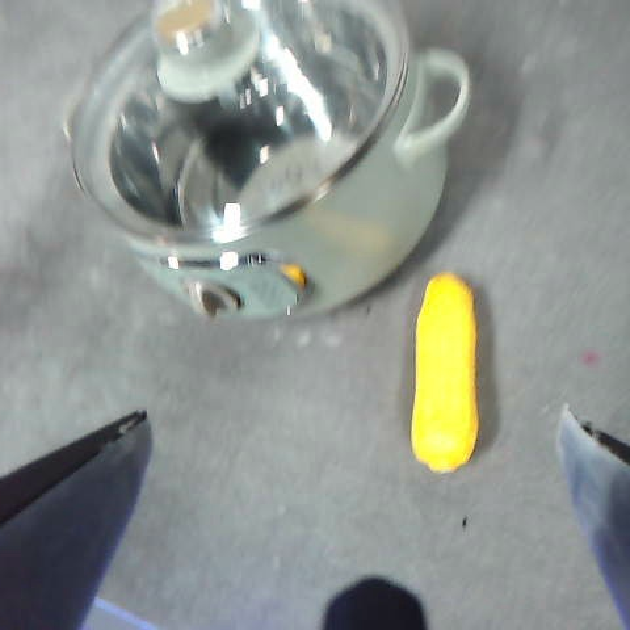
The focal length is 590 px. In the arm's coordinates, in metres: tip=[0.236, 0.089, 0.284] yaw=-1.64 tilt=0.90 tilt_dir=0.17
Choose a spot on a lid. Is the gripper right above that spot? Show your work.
Lid: pixel (227, 110)
Where the gripper would land: (488, 572)
Offset right in the image ≈ -0.174 m
Offset up in the image ≈ 0.341 m
Image right, in the arm's axes = (cos(yaw), sin(yaw)) = (cos(-1.64), sin(-1.64)) = (-0.069, -0.998)
Image up, in the arm's axes = (-sin(yaw), cos(yaw)) = (0.998, -0.069)
Move = offset right * image right + offset up * image up = -0.174 * (-0.069, -0.998) + 0.341 * (0.998, -0.069) = (0.352, 0.150) m
Goal = tip + move = (0.236, 0.089) + (0.352, 0.150) = (0.588, 0.239) m
Length of the move = sqrt(0.352^2 + 0.150^2) = 0.383 m
Lined up (within 0.02 m)? 0.383 >= 0.02, so no
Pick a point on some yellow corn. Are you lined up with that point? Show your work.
Yellow corn: pixel (445, 420)
Where the gripper would land: (488, 572)
Offset right in the image ≈ -0.015 m
Offset up in the image ≈ 0.081 m
Image right, in the arm's axes = (cos(yaw), sin(yaw)) = (cos(-1.64), sin(-1.64)) = (-0.069, -0.998)
Image up, in the arm's axes = (-sin(yaw), cos(yaw)) = (0.998, -0.069)
Move = offset right * image right + offset up * image up = -0.015 * (-0.069, -0.998) + 0.081 * (0.998, -0.069) = (0.082, 0.009) m
Goal = tip + move = (0.236, 0.089) + (0.082, 0.009) = (0.318, 0.098) m
Length of the move = sqrt(0.082^2 + 0.009^2) = 0.082 m
Lined up (within 0.02 m)? 0.082 >= 0.02, so no
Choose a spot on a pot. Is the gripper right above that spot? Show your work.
Pot: pixel (259, 141)
Where the gripper would land: (488, 572)
Offset right in the image ≈ -0.159 m
Offset up in the image ≈ 0.333 m
Image right, in the arm's axes = (cos(yaw), sin(yaw)) = (cos(-1.64), sin(-1.64)) = (-0.069, -0.998)
Image up, in the arm's axes = (-sin(yaw), cos(yaw)) = (0.998, -0.069)
Move = offset right * image right + offset up * image up = -0.159 * (-0.069, -0.998) + 0.333 * (0.998, -0.069) = (0.343, 0.136) m
Goal = tip + move = (0.236, 0.089) + (0.343, 0.136) = (0.579, 0.225) m
Length of the move = sqrt(0.343^2 + 0.136^2) = 0.369 m
Lined up (within 0.02 m)? 0.369 >= 0.02, so no
